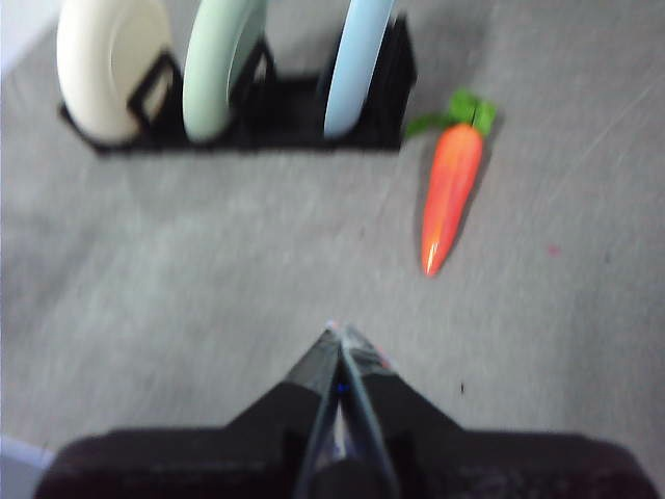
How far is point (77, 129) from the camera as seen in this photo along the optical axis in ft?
1.76

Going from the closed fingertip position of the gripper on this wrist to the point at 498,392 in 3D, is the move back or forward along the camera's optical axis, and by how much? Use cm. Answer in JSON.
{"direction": "forward", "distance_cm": 19.1}

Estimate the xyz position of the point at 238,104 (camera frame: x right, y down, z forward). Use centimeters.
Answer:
(-10.4, -14.6, 47.6)

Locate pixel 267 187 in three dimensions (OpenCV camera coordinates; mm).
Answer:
(-77, -63, 489)

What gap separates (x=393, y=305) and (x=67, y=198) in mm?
433

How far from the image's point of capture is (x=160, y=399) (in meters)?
0.39

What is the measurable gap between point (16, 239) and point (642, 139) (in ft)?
2.17

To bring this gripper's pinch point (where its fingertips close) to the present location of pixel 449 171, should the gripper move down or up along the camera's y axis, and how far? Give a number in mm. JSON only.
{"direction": "up", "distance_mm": 91}

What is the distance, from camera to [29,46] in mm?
862

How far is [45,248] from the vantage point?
0.53 m

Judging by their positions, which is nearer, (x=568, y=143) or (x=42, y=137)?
(x=568, y=143)

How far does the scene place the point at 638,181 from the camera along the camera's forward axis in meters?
0.38

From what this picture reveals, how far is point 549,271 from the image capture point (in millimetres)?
361

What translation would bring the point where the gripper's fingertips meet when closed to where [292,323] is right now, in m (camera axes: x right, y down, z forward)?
(-0.041, 0.038, 0.262)

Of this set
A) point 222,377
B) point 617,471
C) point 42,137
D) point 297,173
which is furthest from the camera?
point 42,137

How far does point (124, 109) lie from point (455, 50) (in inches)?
14.55

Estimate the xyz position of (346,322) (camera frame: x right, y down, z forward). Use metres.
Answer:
(0.005, 0.061, 0.384)

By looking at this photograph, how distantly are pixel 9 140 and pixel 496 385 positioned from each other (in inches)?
29.05

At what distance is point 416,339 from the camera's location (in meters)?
0.36

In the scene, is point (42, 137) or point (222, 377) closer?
point (222, 377)

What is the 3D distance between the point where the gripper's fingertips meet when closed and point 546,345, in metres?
0.25

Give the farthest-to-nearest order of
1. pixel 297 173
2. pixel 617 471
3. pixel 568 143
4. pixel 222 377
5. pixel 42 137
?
pixel 42 137 → pixel 297 173 → pixel 568 143 → pixel 222 377 → pixel 617 471

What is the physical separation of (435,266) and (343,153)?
0.17 meters

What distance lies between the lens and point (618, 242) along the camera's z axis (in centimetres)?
35.8

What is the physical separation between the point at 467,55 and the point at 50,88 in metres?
0.64

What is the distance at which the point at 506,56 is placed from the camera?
499 mm

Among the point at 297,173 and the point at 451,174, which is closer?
the point at 451,174
